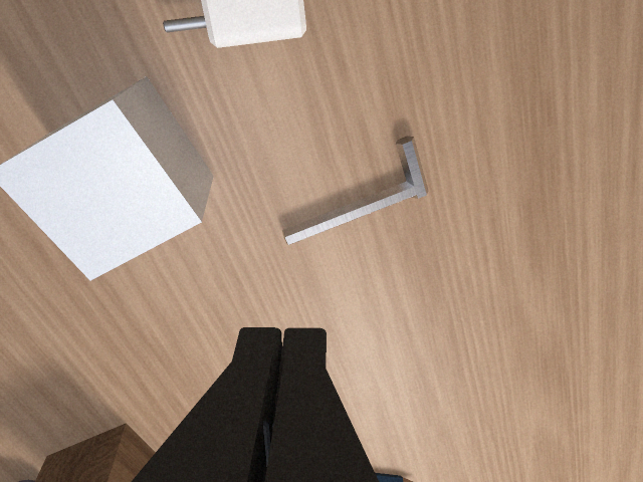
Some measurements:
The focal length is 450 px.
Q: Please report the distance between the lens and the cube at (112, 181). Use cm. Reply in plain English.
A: I'd say 16.5 centimetres.
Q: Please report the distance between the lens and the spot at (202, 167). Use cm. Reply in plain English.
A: I'd say 21.2 centimetres.
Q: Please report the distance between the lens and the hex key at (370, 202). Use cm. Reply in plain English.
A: I'd say 23.1 centimetres.
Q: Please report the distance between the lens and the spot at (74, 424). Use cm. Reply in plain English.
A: I'd say 28.8 centimetres.
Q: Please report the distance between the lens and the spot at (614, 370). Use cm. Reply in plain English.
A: I'd say 32.5 centimetres.
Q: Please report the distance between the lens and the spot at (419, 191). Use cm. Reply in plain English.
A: I'd say 23.1 centimetres.
